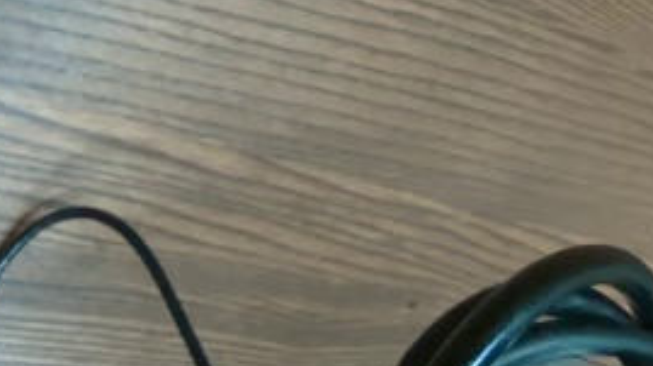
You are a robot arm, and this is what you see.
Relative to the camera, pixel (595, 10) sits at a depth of 0.449 m.
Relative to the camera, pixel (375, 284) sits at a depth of 0.427 m.
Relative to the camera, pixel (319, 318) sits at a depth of 0.414 m.
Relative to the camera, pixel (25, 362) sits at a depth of 0.339 m.
